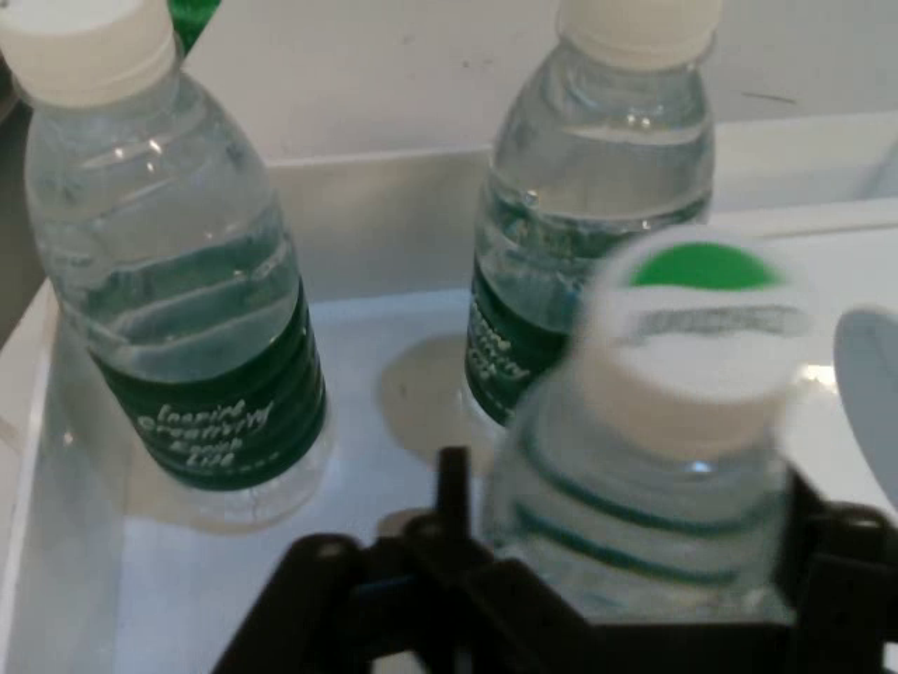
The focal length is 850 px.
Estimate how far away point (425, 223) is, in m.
0.31
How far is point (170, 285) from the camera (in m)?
0.19
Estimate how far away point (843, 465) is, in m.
0.23
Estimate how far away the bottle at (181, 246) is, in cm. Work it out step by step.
True span ≈ 5.4 cm
Endpoints: (56, 290), (281, 212)
Apparent span = √((281 - 56)² + (290 - 212)²) = 238 px
Depth = focal length · true span / apparent span = 850 · 5.4 / 238 = 19.3 cm
